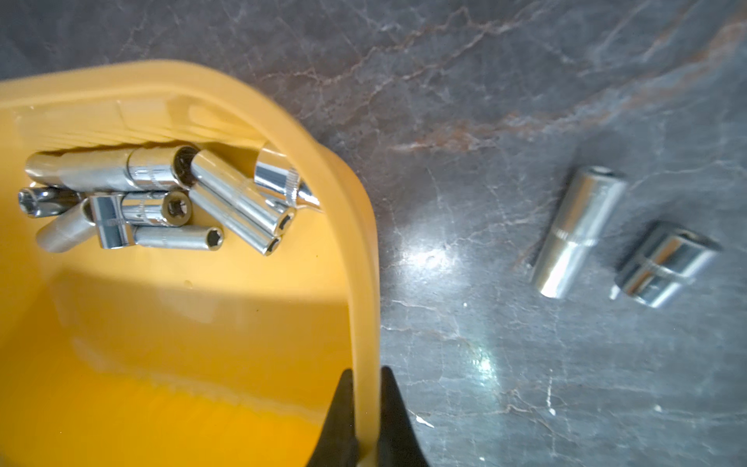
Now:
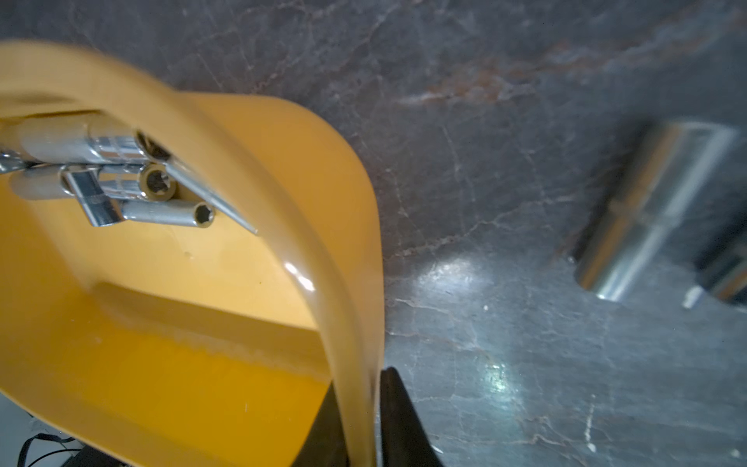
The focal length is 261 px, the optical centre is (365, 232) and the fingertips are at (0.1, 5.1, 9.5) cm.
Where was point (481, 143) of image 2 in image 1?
[457, 180]
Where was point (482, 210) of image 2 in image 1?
[459, 230]
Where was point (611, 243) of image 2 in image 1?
[553, 256]
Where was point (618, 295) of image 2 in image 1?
[560, 294]
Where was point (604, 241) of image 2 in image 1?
[549, 254]
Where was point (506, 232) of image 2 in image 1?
[478, 246]
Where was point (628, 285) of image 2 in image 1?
[567, 286]
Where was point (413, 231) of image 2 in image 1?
[405, 246]
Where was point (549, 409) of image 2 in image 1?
[518, 383]
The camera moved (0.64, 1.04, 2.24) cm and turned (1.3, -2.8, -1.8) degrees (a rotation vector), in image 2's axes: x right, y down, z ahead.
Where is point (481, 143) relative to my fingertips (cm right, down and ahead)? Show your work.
Same point in image 1: (457, 180)
Lens distortion: small
Without the rotation = (457, 180) rotated by (-1.3, 2.8, 1.8) degrees = (473, 188)
Shift in y = 188 - 143 = 45 px
Pixels from centre = 188 - 232 = -44 px
Depth = (focal length * move down - pixels from centre * move ahead) / shift = (261 * 1.04 - (-44) * 2.24) / 45 = (271.44 - (-98.56)) / 45 = 370 / 45 = 8.2 cm
Right of the camera ~ 3.7 cm
Down from the camera ~ -2.6 cm
From the fingertips = (right, down, depth) - fingertips = (3.7, -2.6, 8.2) - (0.1, 5.1, 9.5) = (3.6, -7.7, -1.3) cm
Between the fingers? no
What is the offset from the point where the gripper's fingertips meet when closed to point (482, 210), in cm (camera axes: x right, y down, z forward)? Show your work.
Same point in image 1: (459, 230)
Lens distortion: small
Without the rotation = (459, 230) rotated by (-1.3, 2.8, 1.8) degrees = (474, 239)
Shift in y = 239 - 210 = 29 px
Pixels from centre = 239 - 232 = 7 px
Depth = (focal length * move down - pixels from centre * move ahead) / shift = (261 * 1.04 - 7 * 2.24) / 29 = (271.44 - 15.68) / 29 = 255.76 / 29 = 8.8 cm
Right of the camera = (x - centre x) * depth / focal length = (482 - 365) * 8.8 / 261 = 3.9 cm
Down from the camera = (y - centre y) * depth / focal length = (210 - 232) * 8.8 / 261 = -0.7 cm
From the fingertips = (right, down, depth) - fingertips = (3.9, -0.7, 8.8) - (0.1, 5.1, 9.5) = (3.8, -5.8, -0.7) cm
Between the fingers? no
